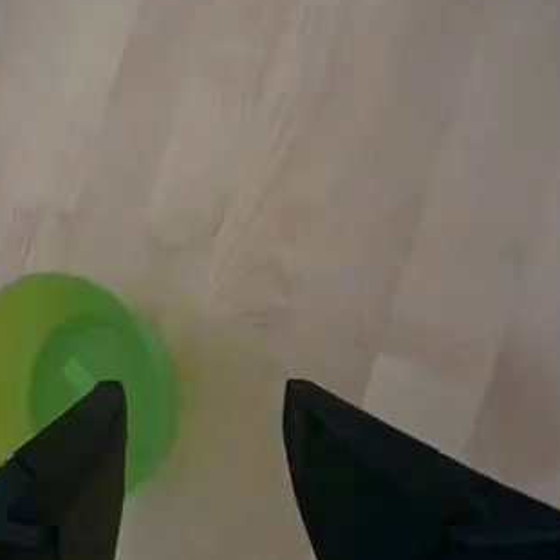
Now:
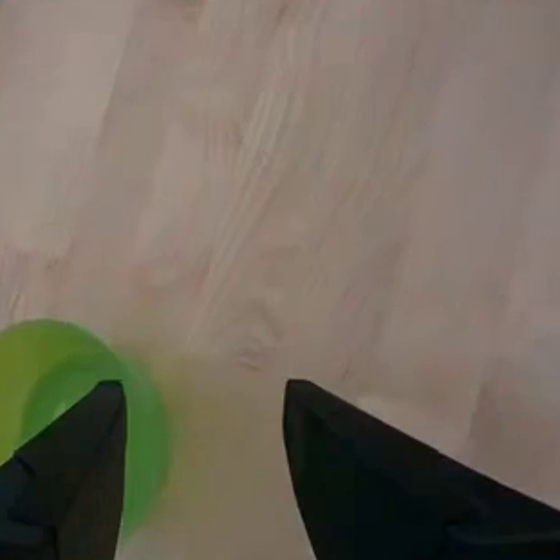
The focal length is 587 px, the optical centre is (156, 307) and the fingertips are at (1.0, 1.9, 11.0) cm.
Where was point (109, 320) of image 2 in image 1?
[120, 275]
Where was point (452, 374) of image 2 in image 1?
[465, 338]
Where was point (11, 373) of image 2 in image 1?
[20, 327]
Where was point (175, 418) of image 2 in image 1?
[183, 377]
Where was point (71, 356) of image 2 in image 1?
[81, 310]
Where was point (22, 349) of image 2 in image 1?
[32, 303]
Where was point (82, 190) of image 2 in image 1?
[94, 145]
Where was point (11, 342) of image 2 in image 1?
[21, 295]
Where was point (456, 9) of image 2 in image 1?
out of view
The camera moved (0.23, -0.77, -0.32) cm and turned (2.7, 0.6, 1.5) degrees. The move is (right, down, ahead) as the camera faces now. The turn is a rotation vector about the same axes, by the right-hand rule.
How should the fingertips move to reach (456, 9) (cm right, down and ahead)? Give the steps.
In image 1: out of view, so can't triangulate
Depth by eye ≈ 26.0 cm
Right of the camera ≈ 13.5 cm
Down from the camera ≈ -13.3 cm
Offset = (right, down, depth) − fingertips = (13.5, -13.3, 26.0) − (1.0, 1.9, 11.0) = (12.5, -15.2, 15.0) cm
Between the fingers? no
